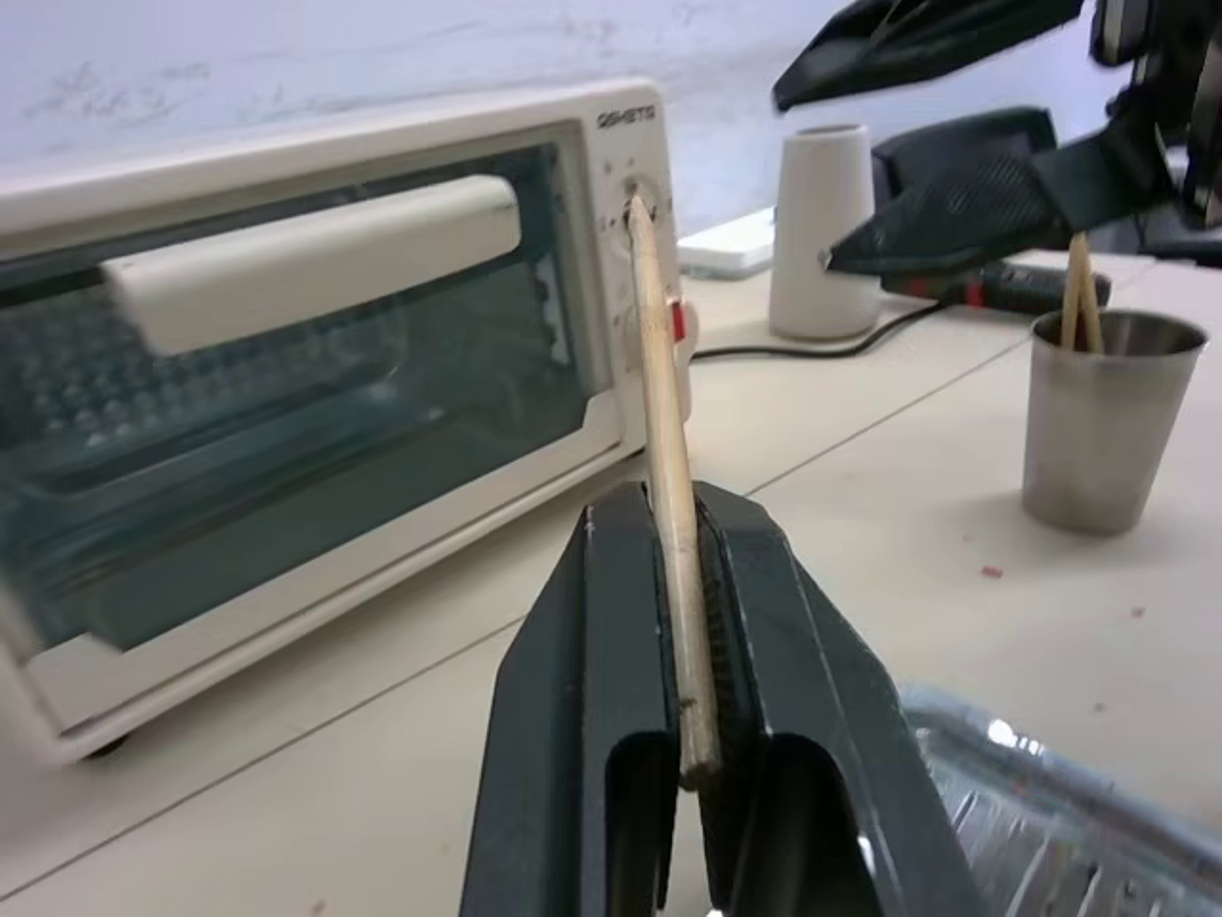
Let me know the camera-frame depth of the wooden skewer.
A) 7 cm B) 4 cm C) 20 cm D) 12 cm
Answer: D
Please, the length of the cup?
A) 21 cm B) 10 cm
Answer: B
